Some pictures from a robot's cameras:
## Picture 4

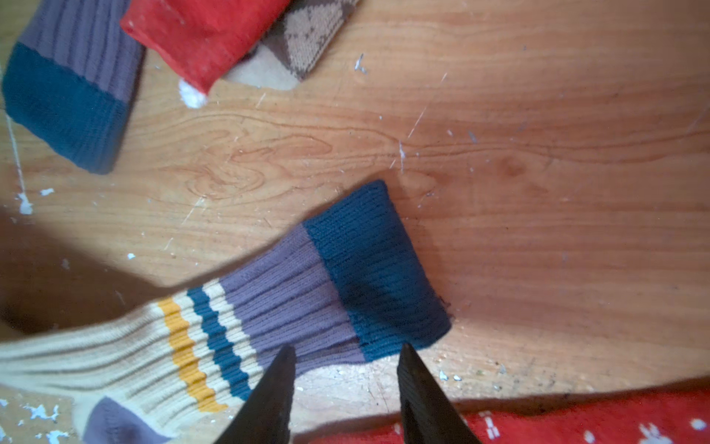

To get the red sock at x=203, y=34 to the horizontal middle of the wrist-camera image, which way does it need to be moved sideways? Right
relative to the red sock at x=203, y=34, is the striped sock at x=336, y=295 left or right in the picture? Right
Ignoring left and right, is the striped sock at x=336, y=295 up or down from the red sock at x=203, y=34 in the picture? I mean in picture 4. Down
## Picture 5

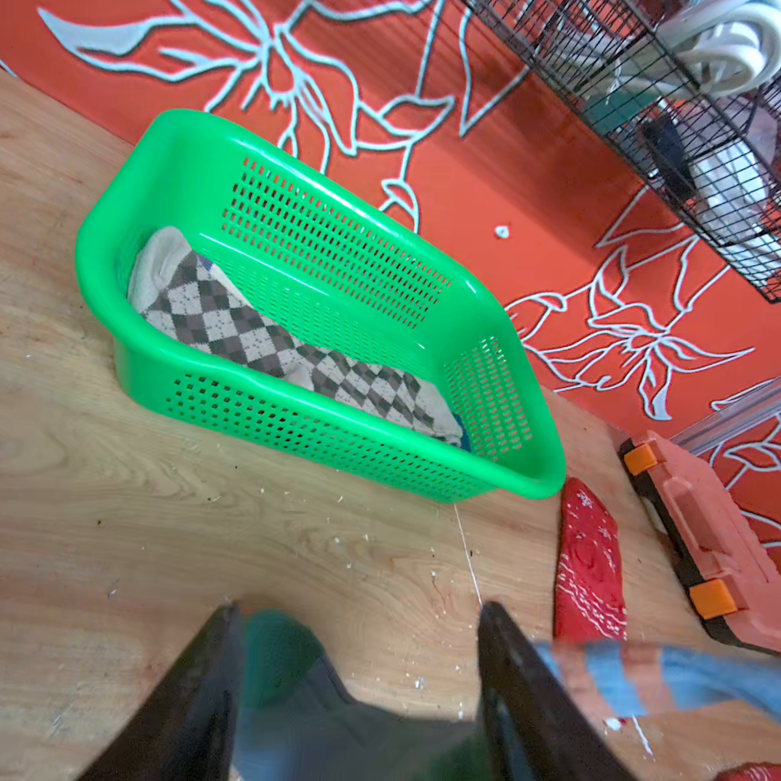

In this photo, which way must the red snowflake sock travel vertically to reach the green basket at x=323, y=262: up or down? Up
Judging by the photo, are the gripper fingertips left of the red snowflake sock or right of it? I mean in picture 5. Left
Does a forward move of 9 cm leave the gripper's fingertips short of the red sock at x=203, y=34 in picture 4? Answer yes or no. No
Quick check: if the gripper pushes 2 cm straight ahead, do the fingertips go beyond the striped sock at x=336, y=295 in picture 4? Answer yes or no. No
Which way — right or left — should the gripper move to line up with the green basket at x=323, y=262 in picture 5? Left
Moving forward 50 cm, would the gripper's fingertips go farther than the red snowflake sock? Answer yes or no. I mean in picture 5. Yes
